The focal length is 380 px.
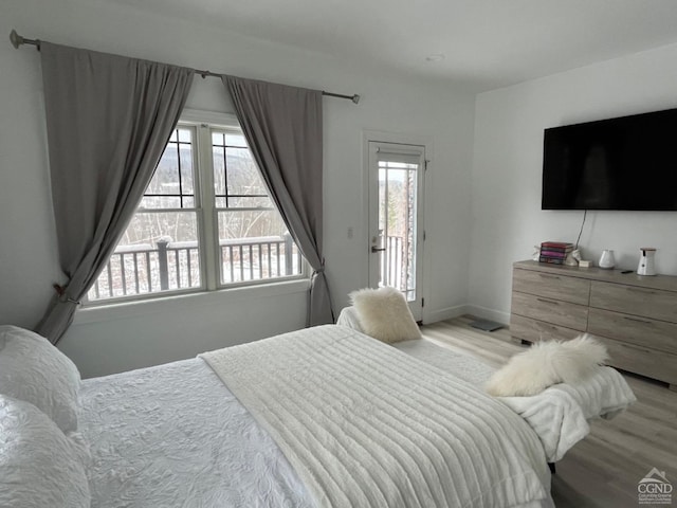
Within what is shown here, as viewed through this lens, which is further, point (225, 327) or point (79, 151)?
point (225, 327)

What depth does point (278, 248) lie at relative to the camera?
3508 millimetres

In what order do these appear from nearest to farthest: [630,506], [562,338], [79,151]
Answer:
[630,506]
[79,151]
[562,338]

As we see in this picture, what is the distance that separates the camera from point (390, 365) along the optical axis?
1.96 m

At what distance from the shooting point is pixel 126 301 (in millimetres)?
2820

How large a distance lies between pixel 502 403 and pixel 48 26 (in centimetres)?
331

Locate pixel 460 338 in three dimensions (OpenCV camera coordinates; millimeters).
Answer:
(1292, 889, 4020)

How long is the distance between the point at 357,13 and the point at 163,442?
108 inches

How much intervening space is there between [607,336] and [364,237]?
2279 mm

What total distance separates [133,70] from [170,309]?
5.60 ft

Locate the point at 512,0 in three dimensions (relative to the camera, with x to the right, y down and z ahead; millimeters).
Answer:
(1114, -1622, 2434)

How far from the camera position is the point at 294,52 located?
3.26 meters

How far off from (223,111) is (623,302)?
11.7 feet

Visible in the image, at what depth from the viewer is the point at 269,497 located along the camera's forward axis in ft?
3.67

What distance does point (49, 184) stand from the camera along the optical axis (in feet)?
8.07

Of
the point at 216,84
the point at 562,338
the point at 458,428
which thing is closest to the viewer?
the point at 458,428

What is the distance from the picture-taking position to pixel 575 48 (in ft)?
10.5

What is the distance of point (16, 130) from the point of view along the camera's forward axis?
2340 mm

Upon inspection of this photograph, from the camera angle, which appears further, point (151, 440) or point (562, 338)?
point (562, 338)

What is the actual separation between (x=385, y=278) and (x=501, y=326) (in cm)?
148

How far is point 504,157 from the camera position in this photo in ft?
14.3

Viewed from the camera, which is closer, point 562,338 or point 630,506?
point 630,506

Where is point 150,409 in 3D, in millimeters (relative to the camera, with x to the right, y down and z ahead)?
(-803, 663, 1626)
